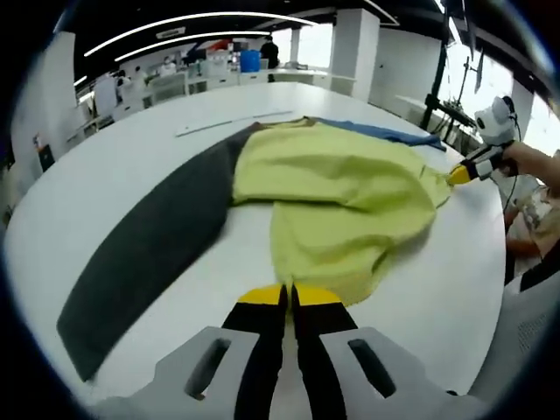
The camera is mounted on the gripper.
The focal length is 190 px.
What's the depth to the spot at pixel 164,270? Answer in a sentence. The camera is separated from the spot at pixel 164,270 by 5.0 inches.
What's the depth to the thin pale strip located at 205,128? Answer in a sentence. The camera is separated from the thin pale strip located at 205,128 by 13.4 inches.
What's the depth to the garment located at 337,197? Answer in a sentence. The camera is separated from the garment located at 337,197 by 6.9 inches.
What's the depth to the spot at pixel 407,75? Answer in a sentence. The camera is separated from the spot at pixel 407,75 by 109.8 inches.
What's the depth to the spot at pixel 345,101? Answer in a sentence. The camera is separated from the spot at pixel 345,101 by 22.9 inches.
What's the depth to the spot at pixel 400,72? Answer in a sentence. The camera is separated from the spot at pixel 400,72 by 113.2 inches.
